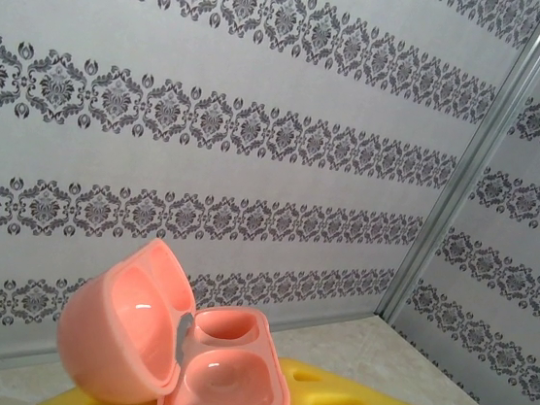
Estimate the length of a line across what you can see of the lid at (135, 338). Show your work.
Real size ≈ 2.2 cm
Endpoints: (97, 277), (170, 392)
Apparent size = sqrt((170 - 97)^2 + (392 - 277)^2) = 136 px
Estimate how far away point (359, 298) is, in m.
0.855
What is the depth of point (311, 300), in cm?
77.2
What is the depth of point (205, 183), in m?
0.518
